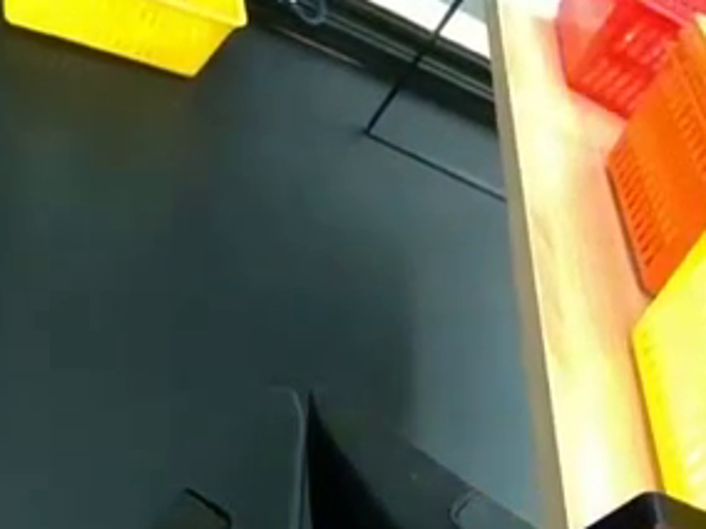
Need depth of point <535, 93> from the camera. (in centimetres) Point <535, 93> sits about 42.8 cm away.
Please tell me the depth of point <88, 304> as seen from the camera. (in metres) Close to 0.378 m.
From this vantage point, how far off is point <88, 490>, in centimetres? Approximately 31.7 cm.
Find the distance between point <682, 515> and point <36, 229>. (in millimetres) approx 313 mm
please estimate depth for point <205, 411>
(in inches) The camera is 14.7 in from point <205, 411>.
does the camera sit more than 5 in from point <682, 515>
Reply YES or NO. YES
